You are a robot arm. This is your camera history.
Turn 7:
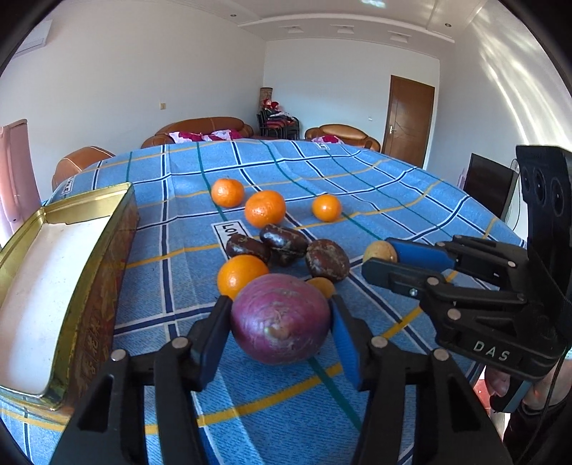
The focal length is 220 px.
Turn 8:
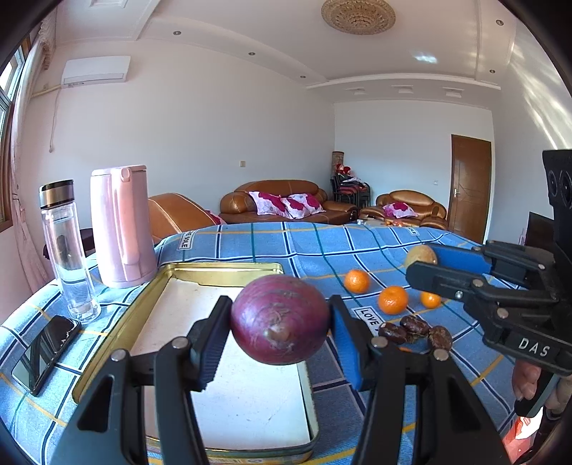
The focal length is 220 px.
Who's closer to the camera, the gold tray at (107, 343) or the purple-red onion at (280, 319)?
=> the purple-red onion
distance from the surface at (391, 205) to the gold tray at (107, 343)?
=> around 383.2 cm
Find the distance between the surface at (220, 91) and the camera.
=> around 230.9 cm
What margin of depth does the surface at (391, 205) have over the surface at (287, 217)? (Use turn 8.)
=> around 70.9 cm
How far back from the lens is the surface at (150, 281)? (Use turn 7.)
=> around 16.6 cm
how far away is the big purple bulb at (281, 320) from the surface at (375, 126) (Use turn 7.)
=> around 441.5 cm
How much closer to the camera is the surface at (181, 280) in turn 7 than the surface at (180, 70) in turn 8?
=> 164.1 cm
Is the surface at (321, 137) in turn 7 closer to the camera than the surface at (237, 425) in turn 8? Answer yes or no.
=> no
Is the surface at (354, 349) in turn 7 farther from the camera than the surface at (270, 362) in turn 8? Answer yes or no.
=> no
